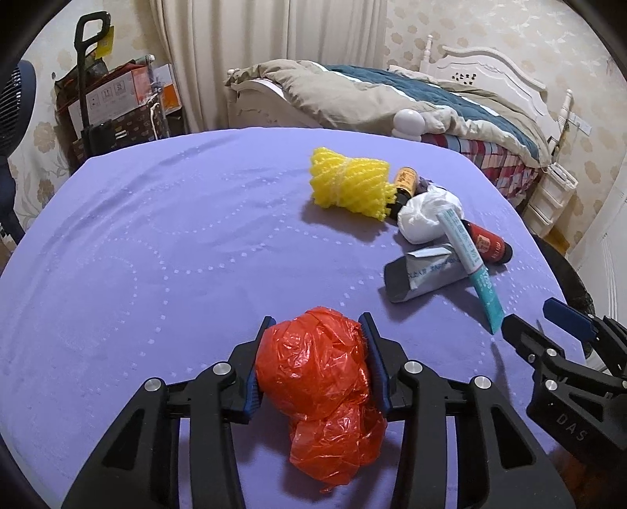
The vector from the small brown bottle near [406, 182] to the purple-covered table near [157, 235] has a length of 9.0 in.
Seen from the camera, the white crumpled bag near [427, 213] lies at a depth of 6.2 in.
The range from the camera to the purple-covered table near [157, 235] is 6.8 in.
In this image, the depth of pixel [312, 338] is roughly 3.2 in.
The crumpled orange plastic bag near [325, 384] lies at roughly 2.9 in from the camera.
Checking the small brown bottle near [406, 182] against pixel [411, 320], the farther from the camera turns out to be the small brown bottle near [406, 182].
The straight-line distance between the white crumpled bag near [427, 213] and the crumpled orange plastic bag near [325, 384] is 5.4 in.
